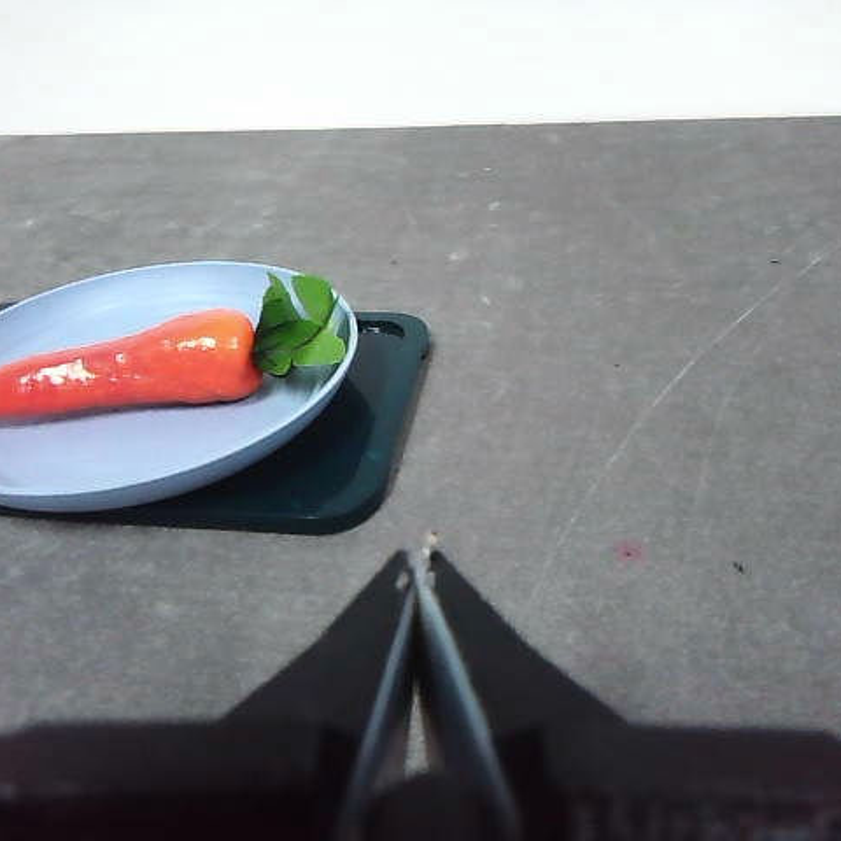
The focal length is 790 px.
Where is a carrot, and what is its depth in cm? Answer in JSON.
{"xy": [198, 358], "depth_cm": 34.0}
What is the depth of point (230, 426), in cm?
34.6
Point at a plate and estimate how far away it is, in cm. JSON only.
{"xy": [113, 459], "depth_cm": 33.4}
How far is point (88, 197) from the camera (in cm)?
62.5
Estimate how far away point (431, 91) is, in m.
0.701
